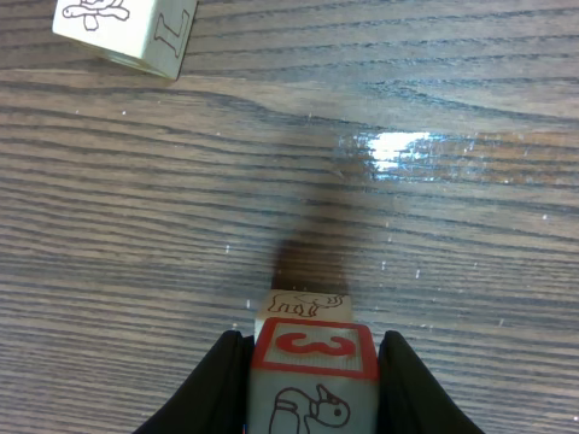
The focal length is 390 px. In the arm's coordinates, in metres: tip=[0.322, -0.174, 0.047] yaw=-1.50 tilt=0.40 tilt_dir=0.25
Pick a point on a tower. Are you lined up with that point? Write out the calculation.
Tower: at (313, 347)
Where the gripper would land: (297, 356)
Offset right in the image: about 0.003 m
Offset up in the image: about 0.004 m
Image right, in the arm's axes = (cos(yaw), sin(yaw)) = (cos(-1.50), sin(-1.50)) = (0.071, -0.997)
Image up, in the arm's axes = (-sin(yaw), cos(yaw)) = (0.997, 0.071)
Move = offset right * image right + offset up * image up = 0.003 * (0.071, -0.997) + 0.004 * (0.997, 0.071) = (0.004, -0.003) m
New position = tip + move = (0.322, -0.174) + (0.004, -0.003) = (0.326, -0.177) m
Distance to move = sqrt(0.004^2 + (-0.003)^2) = 0.005 m
Lined up (within 0.02 m)? 0.005 < 0.02, so yes
